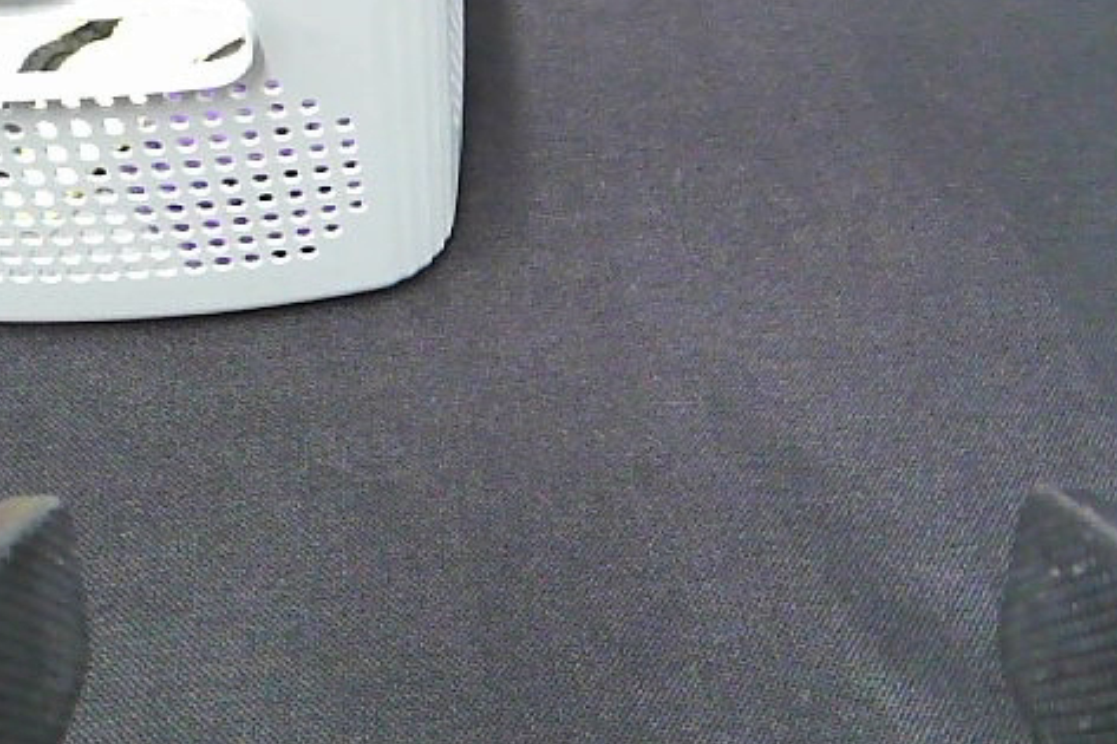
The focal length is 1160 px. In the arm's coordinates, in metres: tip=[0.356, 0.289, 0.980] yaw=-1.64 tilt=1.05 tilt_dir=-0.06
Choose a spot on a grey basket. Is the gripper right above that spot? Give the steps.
Grey basket: pixel (149, 107)
Spot straight below the gripper: below the picture
Offset right in the picture ≈ -0.119 m
Offset up in the picture ≈ 0.215 m
Picture right, in the arm's axes = (cos(yaw), sin(yaw)) = (cos(-1.64), sin(-1.64)) = (-0.069, -0.998)
Picture up, in the arm's axes = (-sin(yaw), cos(yaw)) = (0.998, -0.069)
Move = offset right × picture right + offset up × picture up = -0.119 × (-0.069, -0.998) + 0.215 × (0.998, -0.069) = (0.223, 0.104) m
New position = tip + move = (0.356, 0.289) + (0.223, 0.104) = (0.579, 0.393) m
Distance to move = √(0.223² + 0.104²) = 0.246 m
Lined up (within 0.02 m)? 0.246 ≥ 0.02, so no
